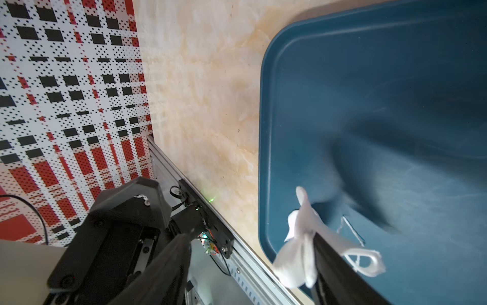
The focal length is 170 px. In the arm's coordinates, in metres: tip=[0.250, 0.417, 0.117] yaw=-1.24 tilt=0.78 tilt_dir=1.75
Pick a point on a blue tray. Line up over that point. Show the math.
Blue tray: pixel (374, 76)
Going straight down, the gripper lands at: (302, 196)
Error right in the picture ~ 0.025 m
Error up in the picture ~ 0.085 m
Picture right, in the arm's axes = (cos(yaw), sin(yaw)) = (cos(-1.24), sin(-1.24)) = (0.325, -0.946)
Picture up, in the arm's axes = (-sin(yaw), cos(yaw)) = (0.946, 0.325)
Move = error right * picture right + error up * picture up = 0.025 * (0.325, -0.946) + 0.085 * (0.946, 0.325) = (0.089, 0.004) m
New position = tip + move = (0.250, 0.417) + (0.089, 0.004) = (0.339, 0.421) m
Distance to move = sqrt(0.089**2 + 0.004**2) = 0.089 m
Already lined up (within 0.02 m)? 0.089 >= 0.02, so no
